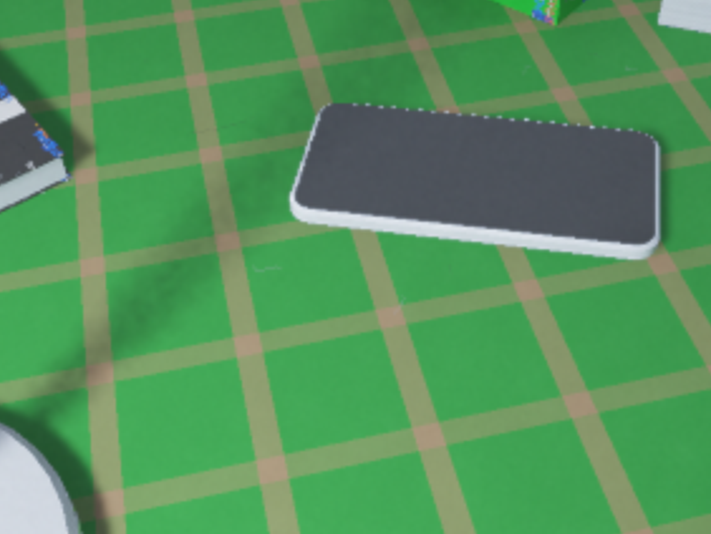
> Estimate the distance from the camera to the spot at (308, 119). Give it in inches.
Somewhere near 19.5 in.
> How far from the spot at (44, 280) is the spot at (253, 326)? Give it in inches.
They're about 3.7 in apart.
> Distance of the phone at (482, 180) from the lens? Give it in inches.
About 17.8 in.
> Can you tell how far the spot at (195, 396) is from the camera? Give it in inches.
I'd say 15.3 in.
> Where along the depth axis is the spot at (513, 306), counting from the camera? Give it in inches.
It's about 16.2 in away.
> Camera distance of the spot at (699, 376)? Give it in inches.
Looks like 15.2 in.
